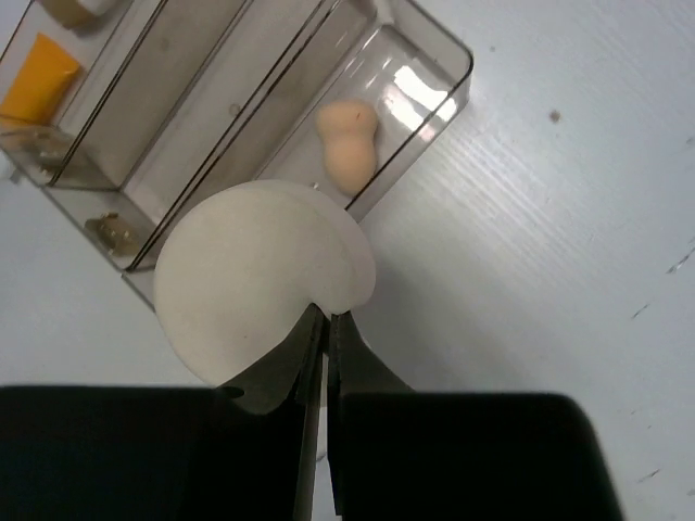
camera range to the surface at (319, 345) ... 11.0 cm
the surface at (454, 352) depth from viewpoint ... 28.3 cm
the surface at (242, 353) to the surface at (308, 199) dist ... 5.9 cm
